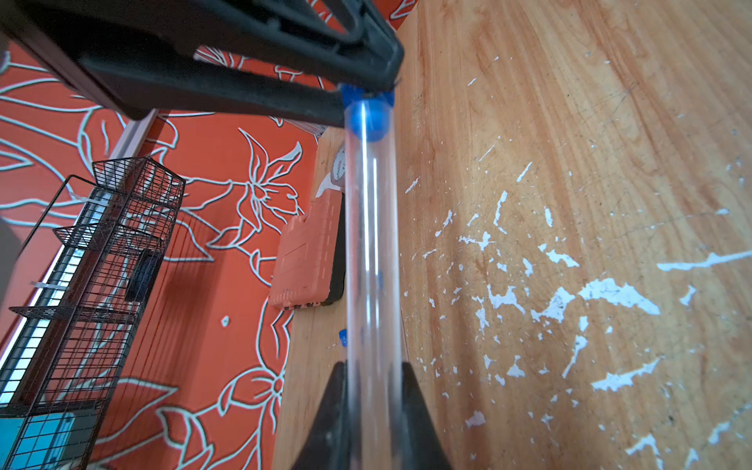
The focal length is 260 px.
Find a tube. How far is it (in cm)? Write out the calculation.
Pixel: (380, 221)
Edge pixels: (346, 281), (398, 280)
Size in pixels = sqrt((398 - 346)^2 + (281 - 280)^2) = 52 px
Actual size: about 1.5 cm
Depth = focal length * actual size / size in pixels = 260 * 1.5 / 52 = 7.5 cm
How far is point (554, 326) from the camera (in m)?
0.19
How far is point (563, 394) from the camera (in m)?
0.17
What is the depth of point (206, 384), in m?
0.51
